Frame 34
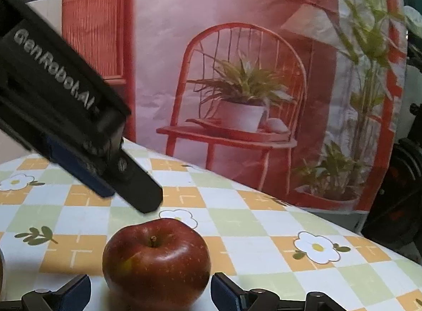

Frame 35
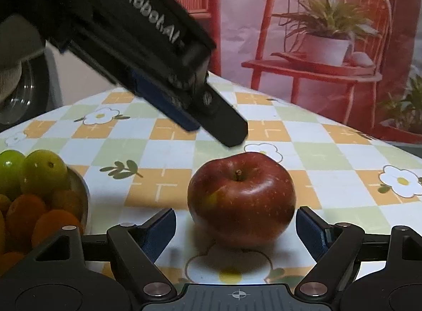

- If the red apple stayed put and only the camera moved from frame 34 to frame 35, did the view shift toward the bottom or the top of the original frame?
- the bottom
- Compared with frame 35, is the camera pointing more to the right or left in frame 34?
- right
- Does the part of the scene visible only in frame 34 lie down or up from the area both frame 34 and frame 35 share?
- up
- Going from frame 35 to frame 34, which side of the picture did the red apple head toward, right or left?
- left
